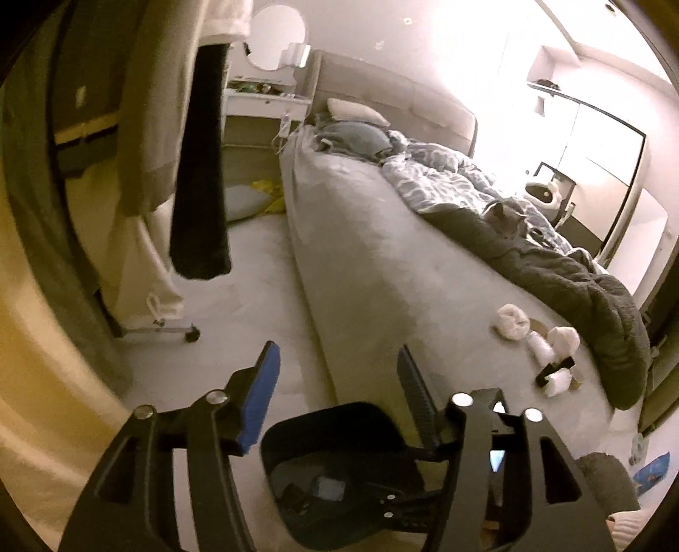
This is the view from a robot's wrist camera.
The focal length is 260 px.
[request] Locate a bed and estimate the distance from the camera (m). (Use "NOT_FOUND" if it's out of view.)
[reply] (382, 263), 0.514 m
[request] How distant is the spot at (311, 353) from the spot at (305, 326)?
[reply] 0.108 m
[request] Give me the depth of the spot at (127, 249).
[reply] 0.306 m
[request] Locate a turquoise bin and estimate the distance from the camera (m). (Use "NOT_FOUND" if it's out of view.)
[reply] NOT_FOUND
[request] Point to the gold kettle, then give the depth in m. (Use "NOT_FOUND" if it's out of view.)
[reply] NOT_FOUND
